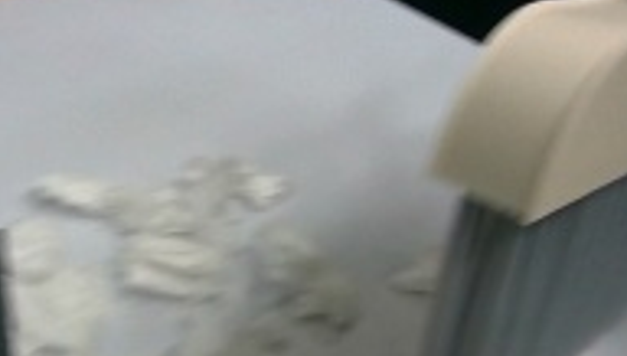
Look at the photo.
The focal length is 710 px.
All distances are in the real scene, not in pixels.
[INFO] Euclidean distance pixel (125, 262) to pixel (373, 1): 40.9 cm
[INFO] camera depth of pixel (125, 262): 29.2 cm
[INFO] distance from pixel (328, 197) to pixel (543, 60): 25.8 cm
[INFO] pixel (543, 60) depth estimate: 12.4 cm
